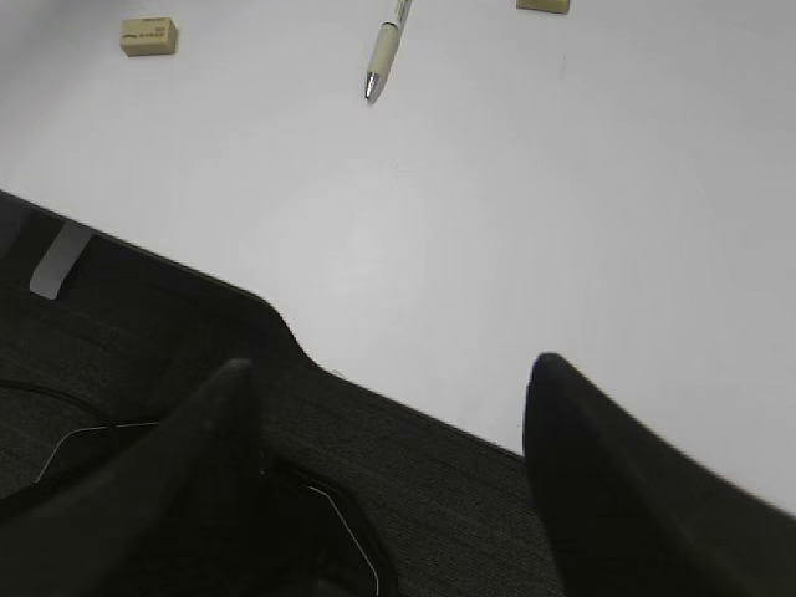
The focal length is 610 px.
Relative to the gripper, the yellow eraser at column 144, row 36 is on the left.
The gripper-frame vertical offset from the gripper line to the pen at column 388, row 40 comes out to 5 cm up.
The forward offset of the pen at column 388, row 40 from the gripper's fingertips along the tool axis is 32 cm.
